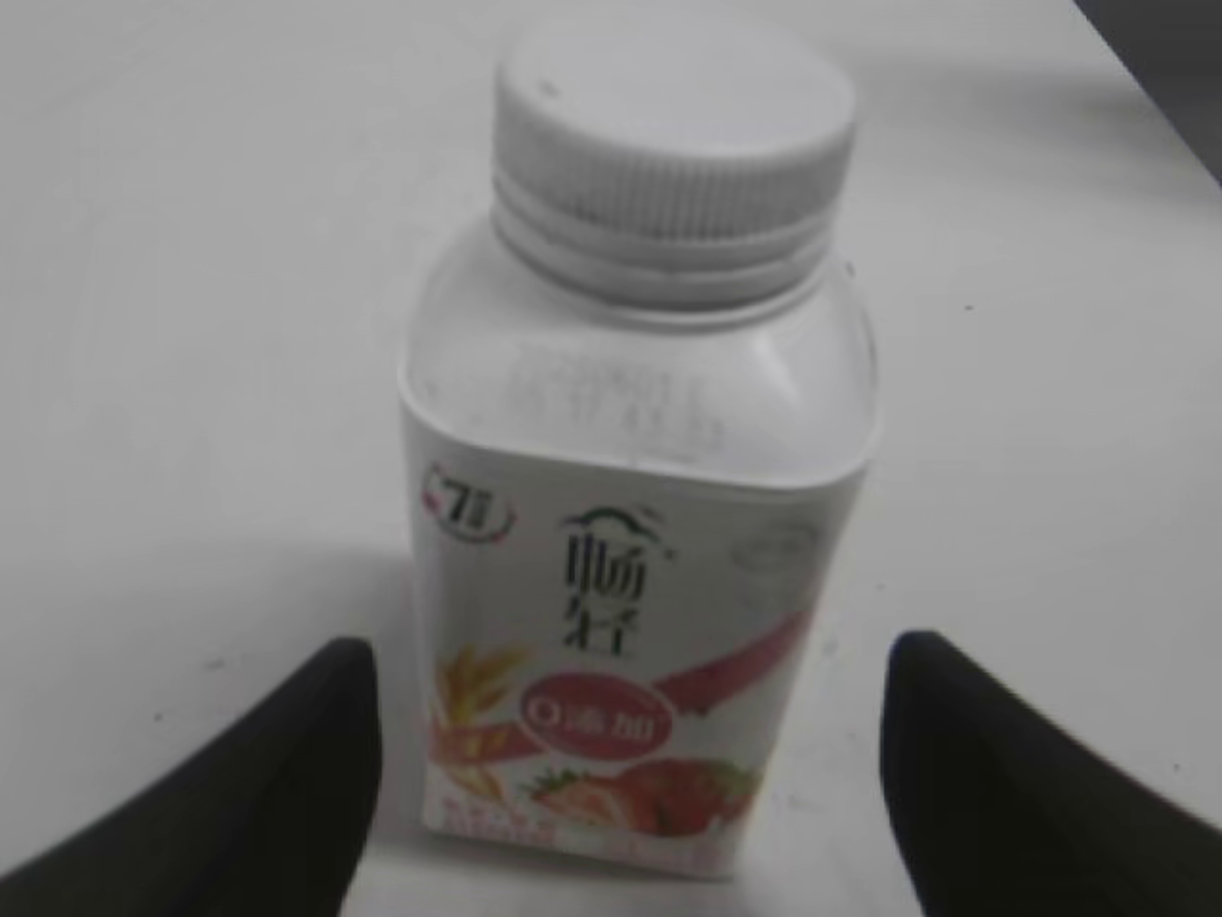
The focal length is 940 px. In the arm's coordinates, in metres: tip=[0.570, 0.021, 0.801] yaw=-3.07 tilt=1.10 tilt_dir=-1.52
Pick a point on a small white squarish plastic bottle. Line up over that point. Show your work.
Small white squarish plastic bottle: at (638, 574)
Going straight down, the gripper lands at: (631, 712)
Error right in the image ≈ 0.000 m
Error up in the image ≈ 0.007 m
Image right, in the arm's axes = (cos(yaw), sin(yaw)) = (cos(-3.07), sin(-3.07)) = (-0.997, -0.072)
Image up, in the arm's axes = (-sin(yaw), cos(yaw)) = (0.072, -0.997)
Move = error right × image right + error up × image up = 0.000 × (-0.997, -0.072) + 0.007 × (0.072, -0.997) = (0.001, -0.007) m
Target = tip + move = (0.570, 0.021) + (0.001, -0.007) = (0.571, 0.014) m
Length of the move = √(0.001² + (-0.007)²) = 0.007 m
Lined up already (within 0.02 m)? 0.007 < 0.02, so yes
